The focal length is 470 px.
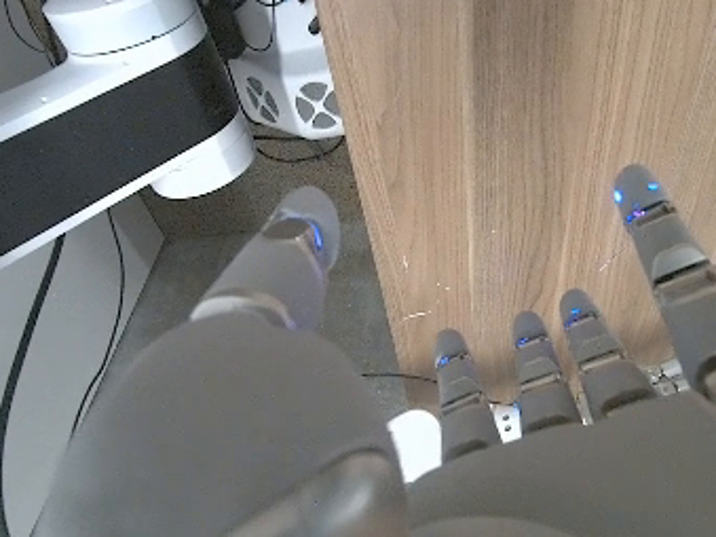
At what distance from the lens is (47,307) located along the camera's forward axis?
1.261 m

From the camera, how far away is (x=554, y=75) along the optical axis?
38.4cm

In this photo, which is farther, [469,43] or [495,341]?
[495,341]

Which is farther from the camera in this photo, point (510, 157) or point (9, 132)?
point (9, 132)

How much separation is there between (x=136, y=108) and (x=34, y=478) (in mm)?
967

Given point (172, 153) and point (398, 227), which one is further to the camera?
point (172, 153)

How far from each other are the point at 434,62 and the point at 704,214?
12.82 inches

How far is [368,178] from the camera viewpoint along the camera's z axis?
46.6 centimetres

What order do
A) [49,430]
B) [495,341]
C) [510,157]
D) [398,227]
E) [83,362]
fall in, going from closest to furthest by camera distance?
[510,157] → [398,227] → [495,341] → [49,430] → [83,362]

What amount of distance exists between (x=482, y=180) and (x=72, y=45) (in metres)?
0.460

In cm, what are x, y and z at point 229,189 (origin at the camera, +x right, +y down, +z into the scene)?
(-39.6, -22.6, 159.2)

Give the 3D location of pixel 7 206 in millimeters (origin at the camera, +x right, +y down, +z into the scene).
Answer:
(-353, -56, 543)

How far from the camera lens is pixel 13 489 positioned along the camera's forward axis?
1106 millimetres

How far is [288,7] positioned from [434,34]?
0.618m

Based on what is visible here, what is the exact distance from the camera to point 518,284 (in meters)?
0.540

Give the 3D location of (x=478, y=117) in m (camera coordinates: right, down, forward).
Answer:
(0.109, -0.122, 0.415)

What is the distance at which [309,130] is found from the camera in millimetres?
1028

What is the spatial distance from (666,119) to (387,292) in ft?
1.085

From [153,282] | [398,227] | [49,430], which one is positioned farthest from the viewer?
[153,282]

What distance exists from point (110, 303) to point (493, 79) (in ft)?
4.430

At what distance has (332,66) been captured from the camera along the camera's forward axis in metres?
0.402

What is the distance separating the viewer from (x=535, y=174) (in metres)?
0.444

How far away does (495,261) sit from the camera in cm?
51.9
